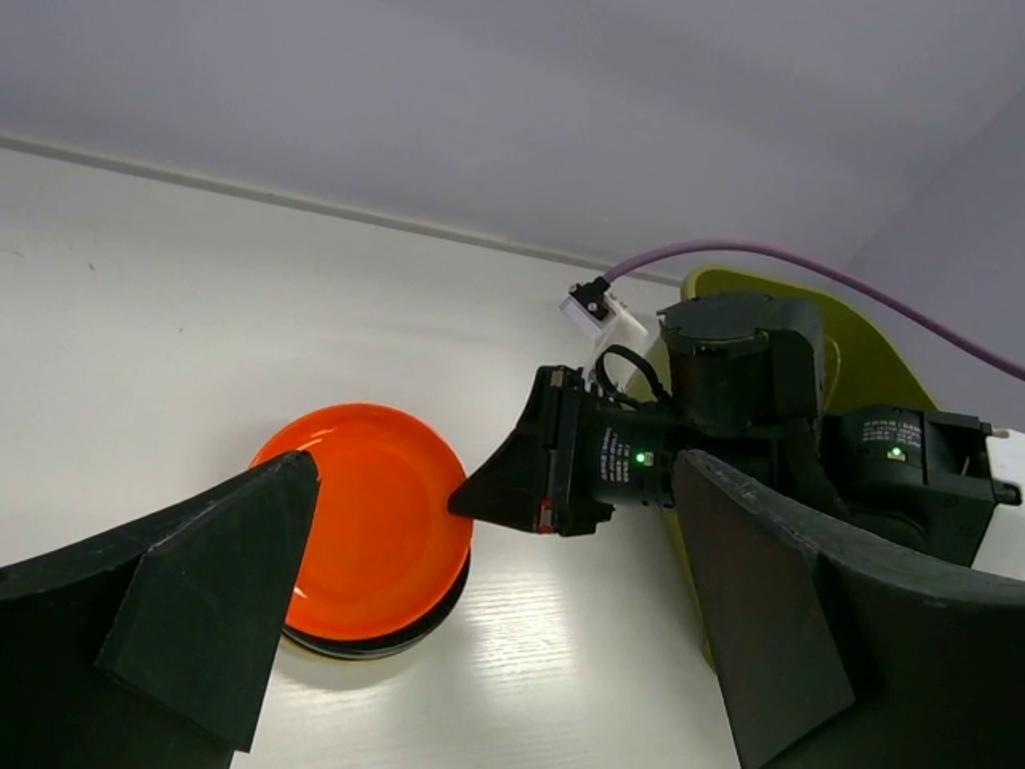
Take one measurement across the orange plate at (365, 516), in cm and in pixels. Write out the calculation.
True span ≈ 16.8 cm
Opposite edges: (345, 405), (394, 653)
Apparent span = √((394 − 345)² + (653 − 405)²) = 253 px
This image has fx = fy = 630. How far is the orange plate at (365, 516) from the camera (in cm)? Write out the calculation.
Distance = focal length × true span ÷ apparent span = 630 × 16.8 ÷ 253 = 41.8 cm
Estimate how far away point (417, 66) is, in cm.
61.5
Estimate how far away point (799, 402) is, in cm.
27.6
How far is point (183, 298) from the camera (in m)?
0.530
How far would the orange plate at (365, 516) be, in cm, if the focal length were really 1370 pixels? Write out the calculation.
Distance = focal length × true span ÷ apparent span = 1370 × 16.8 ÷ 253 = 91.0 cm
